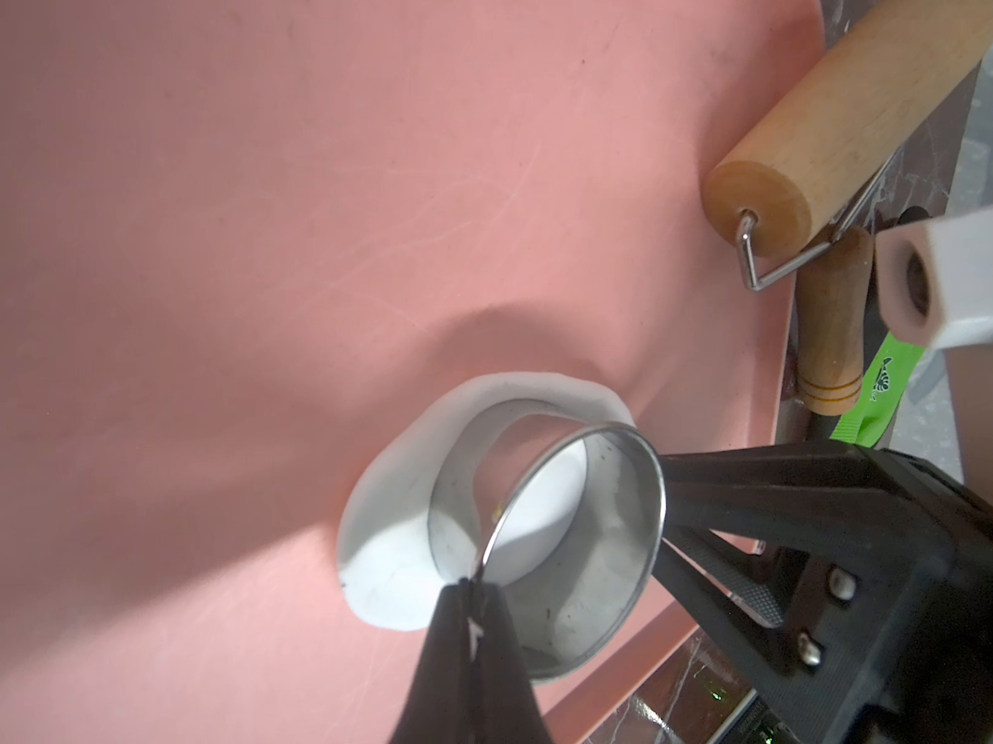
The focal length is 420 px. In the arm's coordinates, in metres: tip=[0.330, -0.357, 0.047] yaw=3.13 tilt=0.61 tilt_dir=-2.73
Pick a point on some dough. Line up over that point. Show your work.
Dough: at (386, 567)
Spot straight below the gripper: (423, 549)
Error right in the picture ≈ -0.009 m
Error up in the picture ≈ -0.006 m
Picture right, in the arm's axes = (cos(yaw), sin(yaw)) = (cos(3.13), sin(3.13)) = (-1.000, 0.012)
Picture up, in the arm's axes = (-sin(yaw), cos(yaw)) = (-0.012, -1.000)
Move = error right × picture right + error up × picture up = -0.009 × (-1.000, 0.012) + (-0.006) × (-0.012, -1.000) = (0.009, 0.006) m
New position = tip + move = (0.330, -0.357) + (0.009, 0.006) = (0.339, -0.351) m
Length of the move = √(0.009² + 0.006²) = 0.011 m
Lined up to begin with (within 0.02 m)? 0.011 < 0.02, so yes
